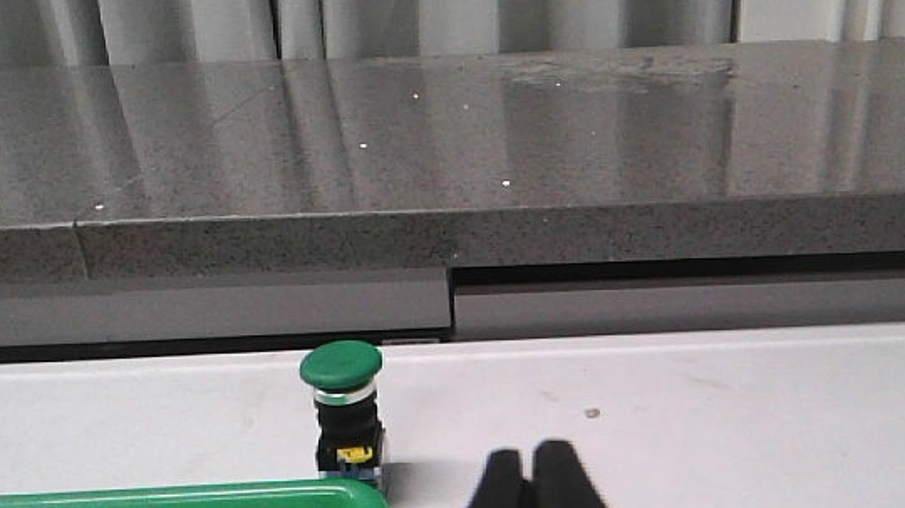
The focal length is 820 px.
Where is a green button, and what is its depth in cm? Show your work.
Position in the image: (339, 364)
Opposite edges: (300, 366), (381, 366)
Span in the image = 381 − 300 = 81 px
Physical span ≈ 3.7 cm
Distance = focal length × physical span / span in the image = 820 × 3.7 / 81 = 37.5 cm
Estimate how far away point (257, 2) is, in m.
1.067
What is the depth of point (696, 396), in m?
0.489
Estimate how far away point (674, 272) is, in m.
0.550
